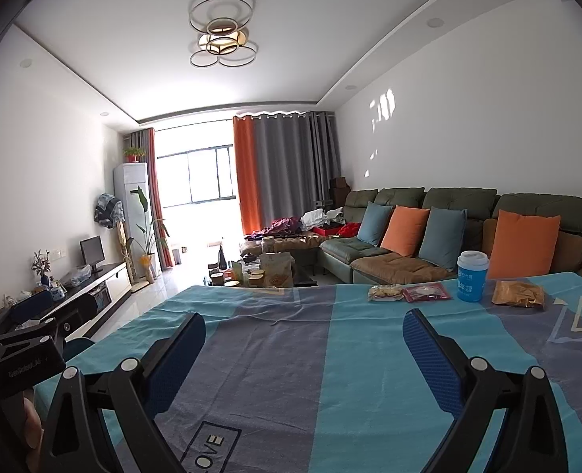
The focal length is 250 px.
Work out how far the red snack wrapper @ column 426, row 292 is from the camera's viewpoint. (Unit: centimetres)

~37 centimetres.

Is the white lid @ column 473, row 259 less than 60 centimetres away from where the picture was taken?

Yes.

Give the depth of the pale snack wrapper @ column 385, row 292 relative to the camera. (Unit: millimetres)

~388 millimetres.

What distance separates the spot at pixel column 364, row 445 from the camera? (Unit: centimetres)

~13 centimetres.

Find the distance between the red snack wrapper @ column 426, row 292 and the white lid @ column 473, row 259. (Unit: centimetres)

~10 centimetres.

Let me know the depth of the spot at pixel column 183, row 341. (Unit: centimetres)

~8 centimetres.

